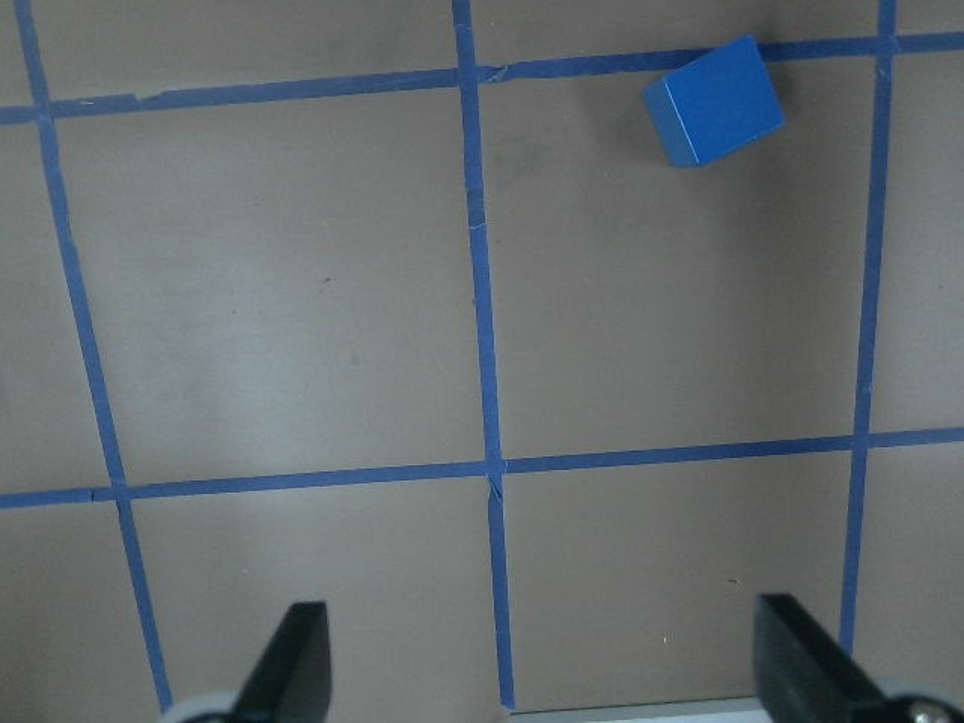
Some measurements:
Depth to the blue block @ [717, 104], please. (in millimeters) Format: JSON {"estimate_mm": 352}
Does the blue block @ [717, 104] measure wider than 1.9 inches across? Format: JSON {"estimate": true}
